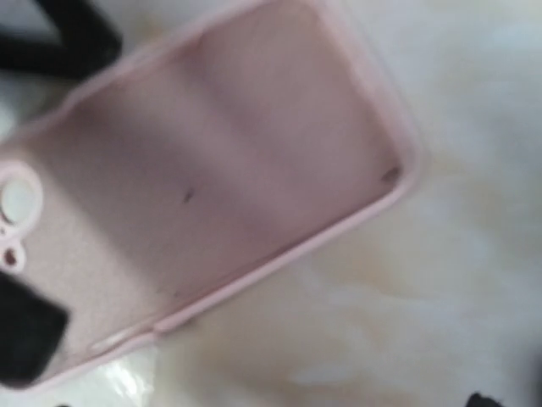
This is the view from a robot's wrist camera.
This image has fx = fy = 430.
Depth reading at the surface at (57,186)? No need to be exact. Write numbers in words. Thirteen centimetres.
Guess how far the surface at (241,129) is from the lens. No need to be exact. Write numbers in words. Thirteen centimetres.
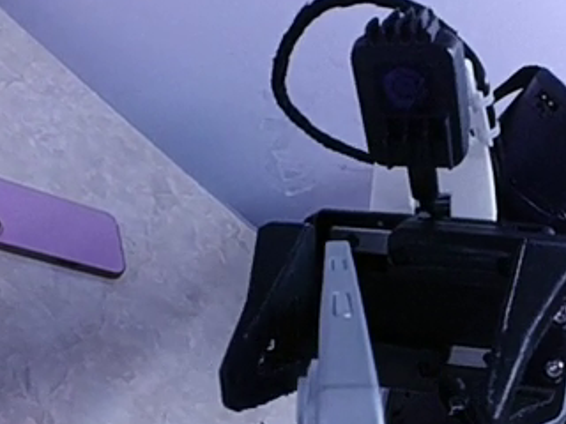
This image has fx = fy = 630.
Depth reading at the surface at (225,283)? No need to be exact. Write numbers in words. Fifty-seven centimetres.
Guess how far the surface at (234,370) is from the lens. No need to be exact. Write numbers in words. Nineteen centimetres.
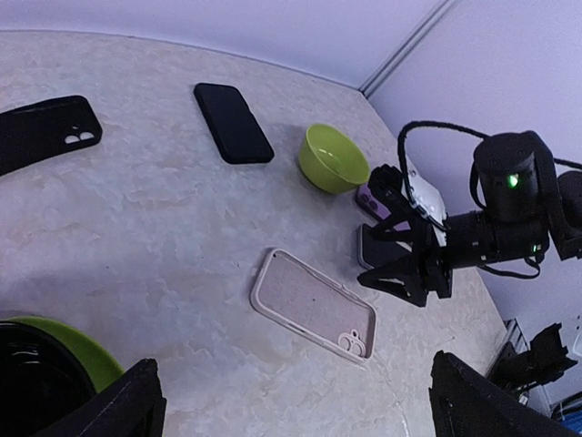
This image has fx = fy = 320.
Depth reading at the surface at (292,378)? No need to be exact. Write numbers in words. Twenty-seven centimetres.
Guess how far the surface at (45,253) is from the lens. No need to be exact. Write numbers in words. Twenty-one centimetres.
